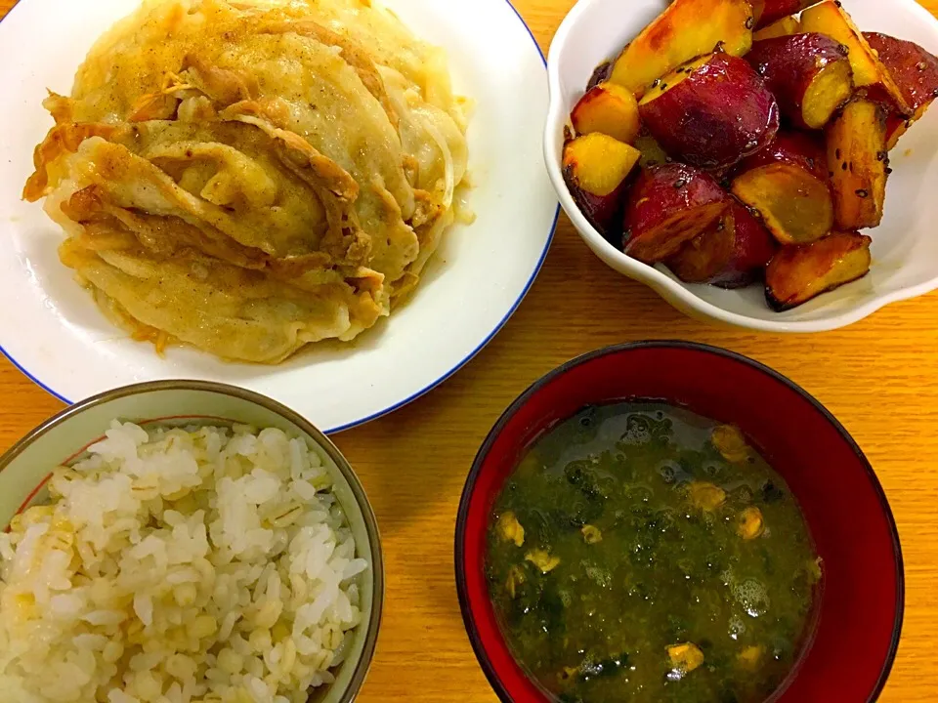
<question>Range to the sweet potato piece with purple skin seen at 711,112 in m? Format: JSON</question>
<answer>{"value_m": 0.300}</answer>
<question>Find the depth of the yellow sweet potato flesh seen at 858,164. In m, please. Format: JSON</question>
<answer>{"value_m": 0.309}</answer>
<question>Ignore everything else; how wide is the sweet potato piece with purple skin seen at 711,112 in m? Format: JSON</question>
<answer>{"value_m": 0.032}</answer>
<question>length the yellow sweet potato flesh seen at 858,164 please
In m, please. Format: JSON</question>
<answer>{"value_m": 0.038}</answer>
